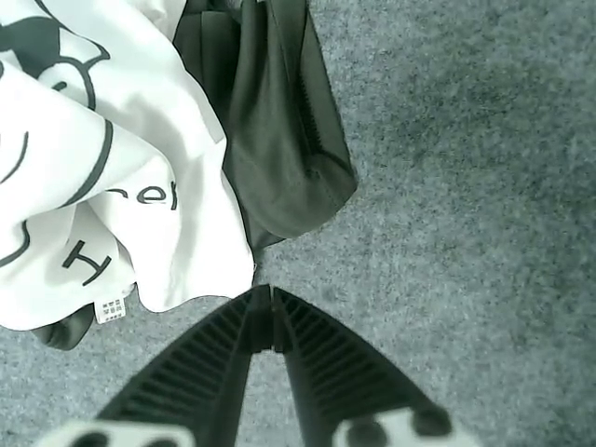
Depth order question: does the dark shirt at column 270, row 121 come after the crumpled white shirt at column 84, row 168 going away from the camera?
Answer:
Yes
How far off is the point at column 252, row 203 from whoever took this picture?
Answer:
Approximately 173mm
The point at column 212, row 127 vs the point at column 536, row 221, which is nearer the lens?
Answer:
The point at column 212, row 127
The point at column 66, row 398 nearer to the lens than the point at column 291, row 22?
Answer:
No
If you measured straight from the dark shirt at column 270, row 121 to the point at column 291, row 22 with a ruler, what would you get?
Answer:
Approximately 38mm
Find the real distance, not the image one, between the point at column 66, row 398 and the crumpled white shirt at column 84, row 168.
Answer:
Approximately 159mm
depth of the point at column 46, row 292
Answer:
Approximately 141mm
